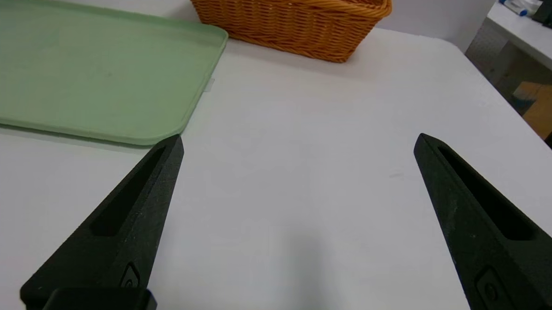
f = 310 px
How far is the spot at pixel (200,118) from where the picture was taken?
Approximately 30.1 centimeters.
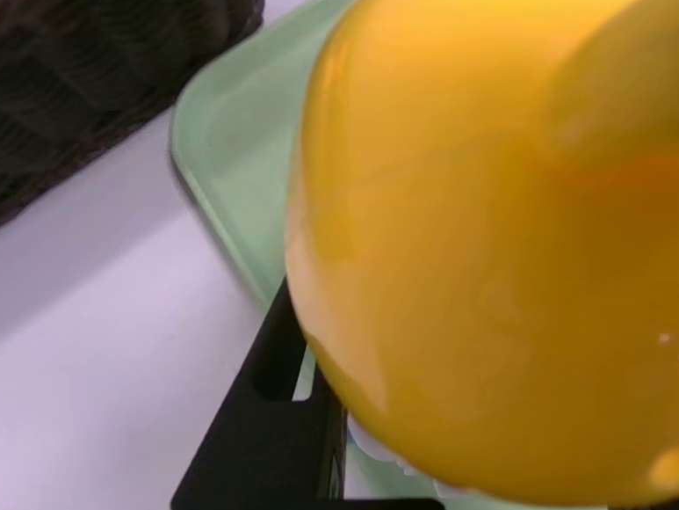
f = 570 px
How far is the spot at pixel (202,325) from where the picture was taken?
Approximately 21.5 centimeters.
